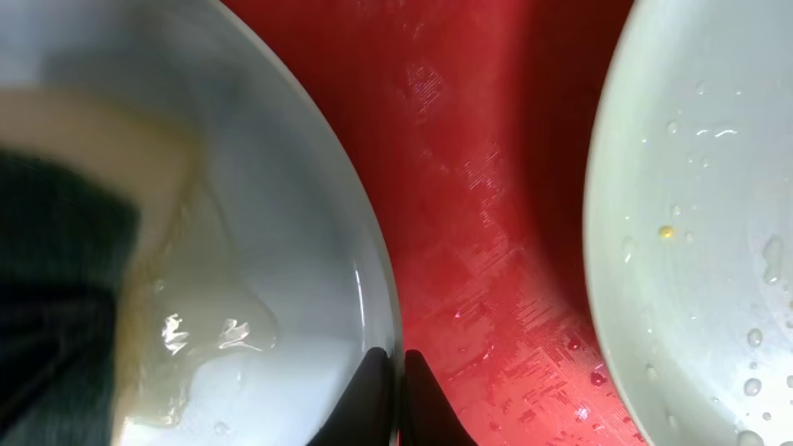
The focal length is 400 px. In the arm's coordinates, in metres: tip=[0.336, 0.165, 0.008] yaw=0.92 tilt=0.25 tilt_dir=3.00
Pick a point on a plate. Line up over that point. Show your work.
Plate: pixel (689, 218)
Going straight down, the gripper lands at: (397, 344)
Gap right in the image ≈ 0.067 m
Gap up in the image ≈ 0.036 m
Image right, in the arm's axes = (cos(yaw), sin(yaw)) = (cos(0.92), sin(0.92)) = (0.606, 0.796)
Image up, in the arm's axes = (-sin(yaw), cos(yaw)) = (-0.796, 0.606)
Move = gap right × image right + gap up × image up = 0.067 × (0.606, 0.796) + 0.036 × (-0.796, 0.606) = (0.012, 0.075) m
Target = tip + move = (0.336, 0.165) + (0.012, 0.075) = (0.348, 0.240) m
Length of the move = √(0.012² + 0.075²) = 0.076 m
Lined up to begin with (within 0.02 m)? 0.076 ≥ 0.02, so no
